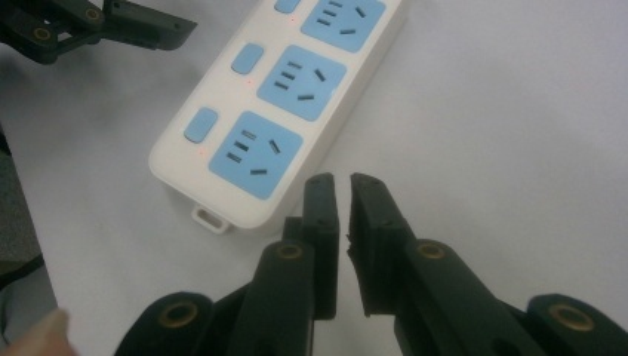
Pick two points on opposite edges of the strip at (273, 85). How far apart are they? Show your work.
Physical span ≈ 7.1 cm
Edge pixels: (222, 53), (339, 127)
Span in pixels = √((339 - 222)² + (127 - 53)²) = 138 px
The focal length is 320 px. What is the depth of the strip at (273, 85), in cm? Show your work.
Distance from the camera = focal length · physical span / span in pixels = 320 · 7.1 / 138 = 16.5 cm
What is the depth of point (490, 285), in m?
0.147
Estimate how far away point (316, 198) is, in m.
0.088
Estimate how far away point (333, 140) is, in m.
0.173
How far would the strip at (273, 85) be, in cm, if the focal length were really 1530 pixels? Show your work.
Distance from the camera = focal length · physical span / span in pixels = 1530 · 7.1 / 138 = 78.7 cm
